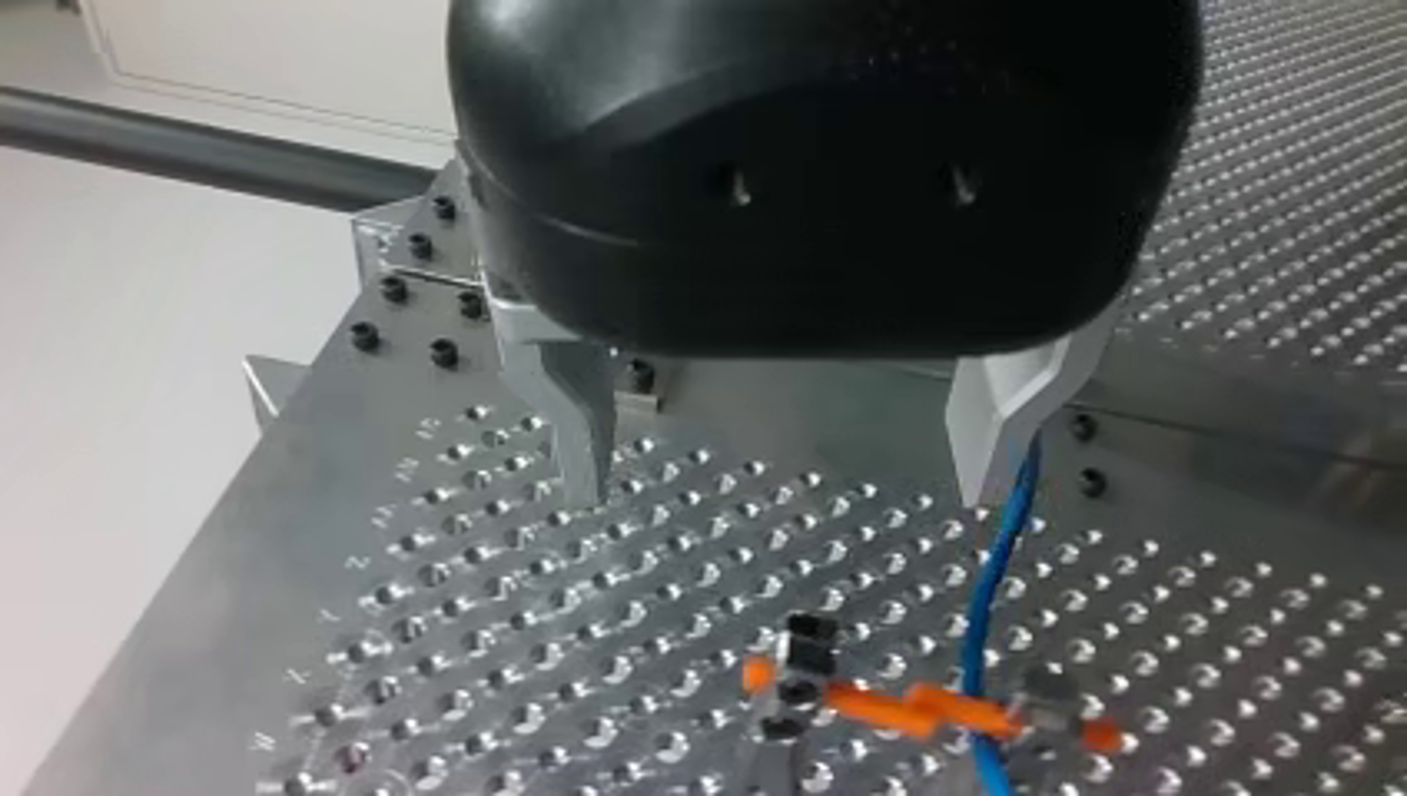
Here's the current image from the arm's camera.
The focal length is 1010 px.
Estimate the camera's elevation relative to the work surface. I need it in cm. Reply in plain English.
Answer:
The camera is at 25.5 cm.
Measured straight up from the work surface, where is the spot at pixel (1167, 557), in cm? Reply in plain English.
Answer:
Its height is 0.0 cm.
